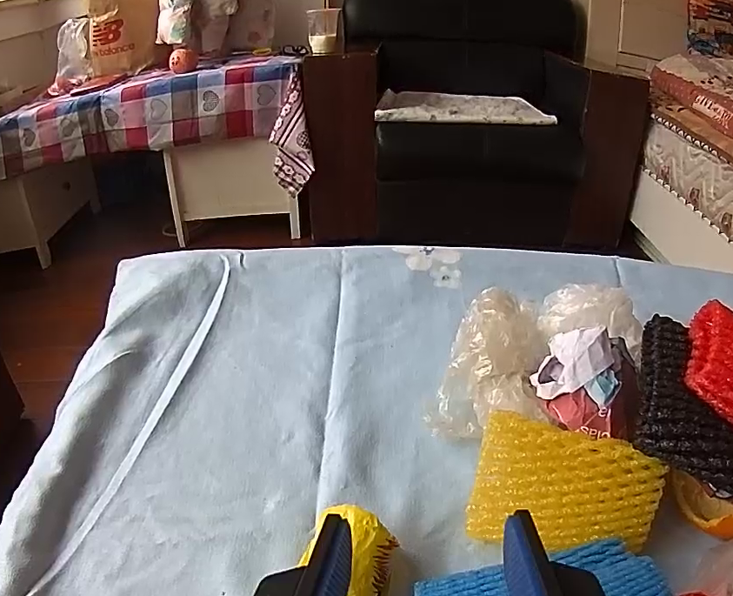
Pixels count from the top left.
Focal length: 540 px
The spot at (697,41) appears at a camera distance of one hundred fifty-seven centimetres.
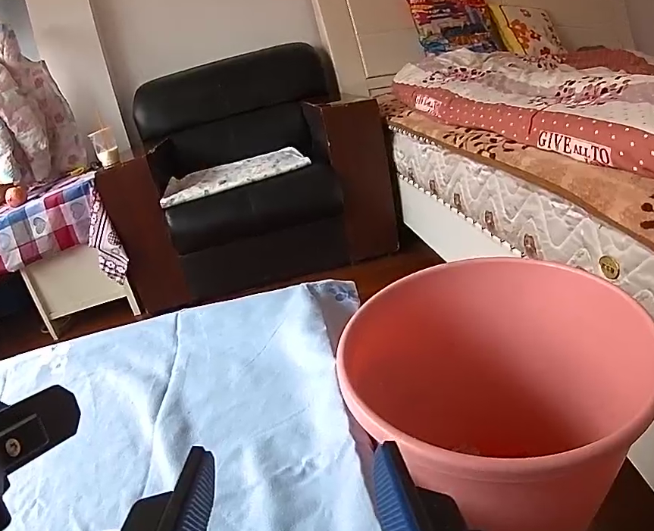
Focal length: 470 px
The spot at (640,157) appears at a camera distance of fifty-six centimetres.
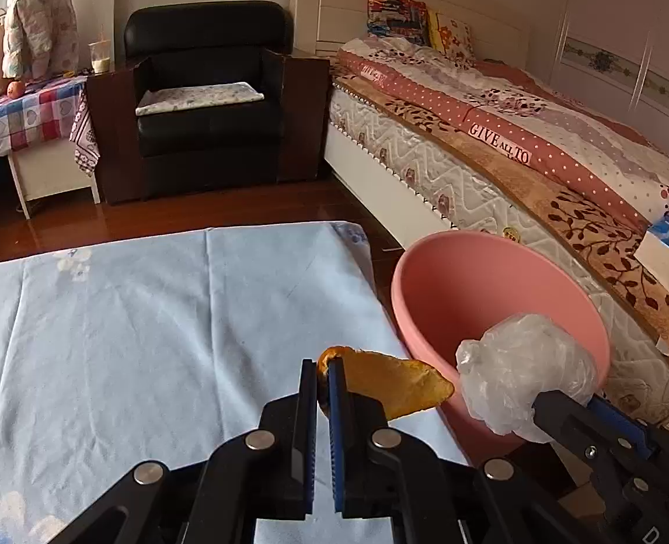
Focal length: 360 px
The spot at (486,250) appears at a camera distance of thirty-eight centimetres.
